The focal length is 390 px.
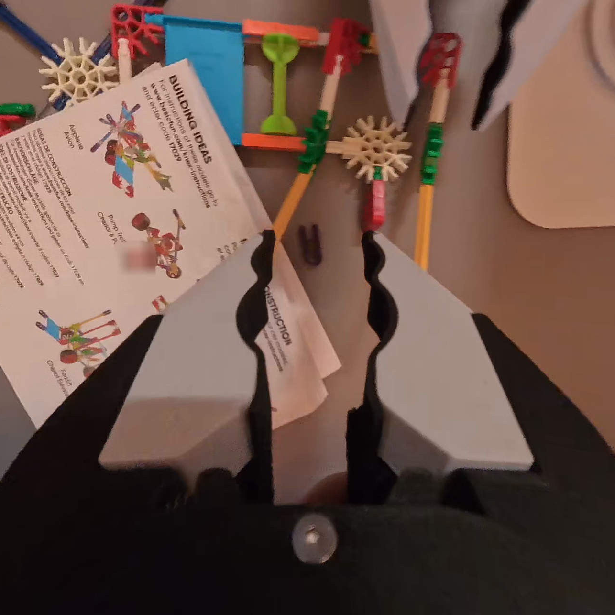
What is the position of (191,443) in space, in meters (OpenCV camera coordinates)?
(-0.019, 0.022, 0.067)

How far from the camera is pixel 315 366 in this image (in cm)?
22.7

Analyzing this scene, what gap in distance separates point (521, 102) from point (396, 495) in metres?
0.232

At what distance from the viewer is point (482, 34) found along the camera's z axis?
19.8cm

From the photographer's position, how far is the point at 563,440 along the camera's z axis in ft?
0.220

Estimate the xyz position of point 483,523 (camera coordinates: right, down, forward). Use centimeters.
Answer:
(2.3, 2.8, 5.3)

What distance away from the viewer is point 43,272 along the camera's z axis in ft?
0.630

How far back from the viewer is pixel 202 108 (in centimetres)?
16.9

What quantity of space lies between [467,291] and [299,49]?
0.168 metres

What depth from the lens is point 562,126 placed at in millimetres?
209

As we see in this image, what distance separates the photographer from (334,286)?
22.8 centimetres

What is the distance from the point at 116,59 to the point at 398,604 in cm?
24.6

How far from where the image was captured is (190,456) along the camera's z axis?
0.217ft

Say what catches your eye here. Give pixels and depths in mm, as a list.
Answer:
- red corner connector (439,59): 176 mm
- purple clip (310,245): 220 mm
- instruction sheet (84,210): 184 mm
- snowflake connector (377,148): 205 mm
- white mounting plate (605,170): 217 mm
